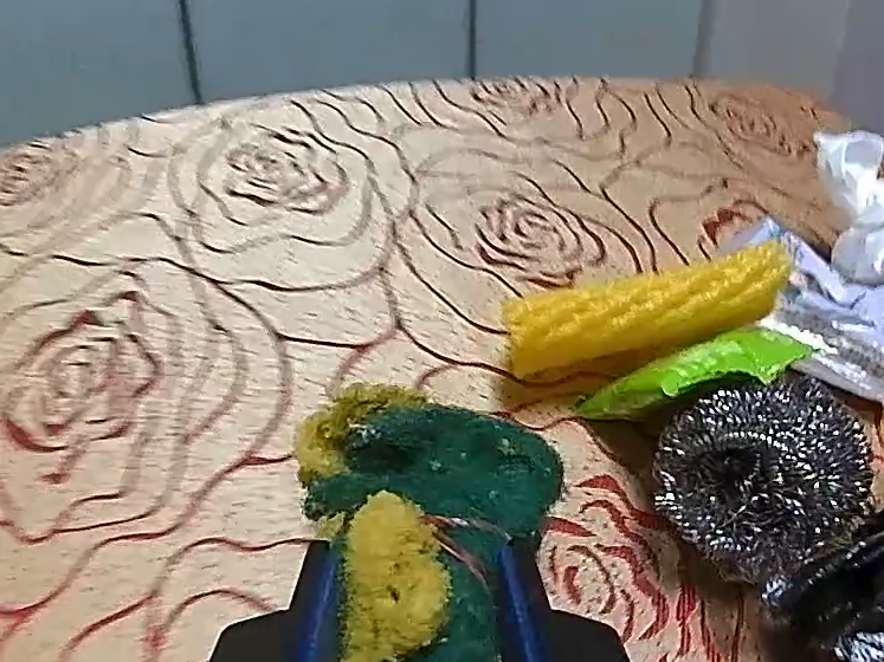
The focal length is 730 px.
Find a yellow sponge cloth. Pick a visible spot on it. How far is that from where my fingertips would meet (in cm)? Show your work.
Where the fingertips would meet: pixel (409, 577), depth ~ 13.1 cm
Yellow sponge cloth: pixel (651, 313), depth ~ 17.4 cm
Ahead = object depth - fingertip depth = 17.4 - 13.1 = 4.3 cm
Right of the fingertips ~ 6.0 cm
Down from the fingertips ~ -5.3 cm
Total distance = sqrt(ahead**2 + right**2 + down**2) = sqrt(4.3**2 + 6.0**2 + (-5.3)**2) = 9.1 cm
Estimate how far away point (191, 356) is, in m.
0.23
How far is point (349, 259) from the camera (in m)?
0.26
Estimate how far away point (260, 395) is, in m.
0.21
